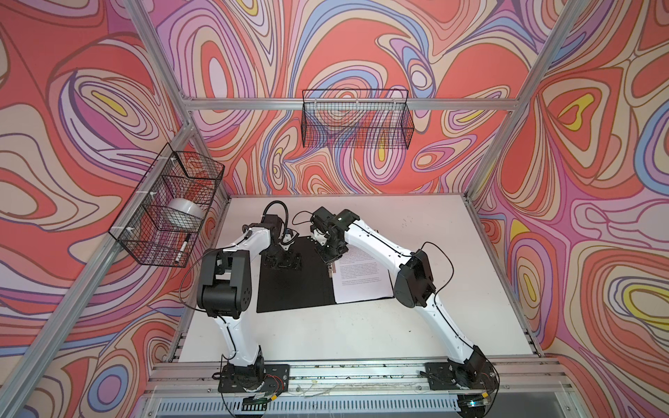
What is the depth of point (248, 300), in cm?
55.1
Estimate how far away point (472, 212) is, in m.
1.243
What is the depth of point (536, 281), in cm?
85.9
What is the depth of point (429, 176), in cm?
120.8
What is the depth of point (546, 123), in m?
0.821
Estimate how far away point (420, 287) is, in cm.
62.5
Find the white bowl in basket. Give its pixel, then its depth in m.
(194, 215), 0.721 m
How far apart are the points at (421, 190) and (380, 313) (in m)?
0.673
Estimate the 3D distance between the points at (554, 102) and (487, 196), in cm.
43.5
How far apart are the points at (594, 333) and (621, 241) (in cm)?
25.2
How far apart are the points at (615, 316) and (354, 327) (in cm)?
66.8
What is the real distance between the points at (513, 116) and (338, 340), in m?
1.020
